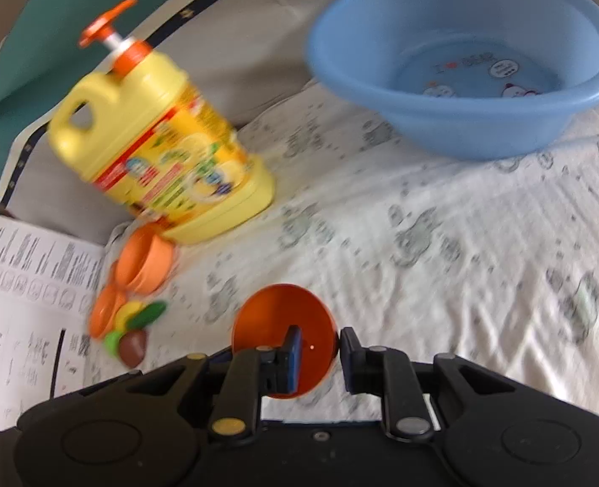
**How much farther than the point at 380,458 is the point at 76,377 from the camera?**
Something like 37.6cm.

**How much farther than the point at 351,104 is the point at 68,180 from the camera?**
Something like 14.6cm.

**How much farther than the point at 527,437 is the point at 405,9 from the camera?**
Something like 22.4cm.

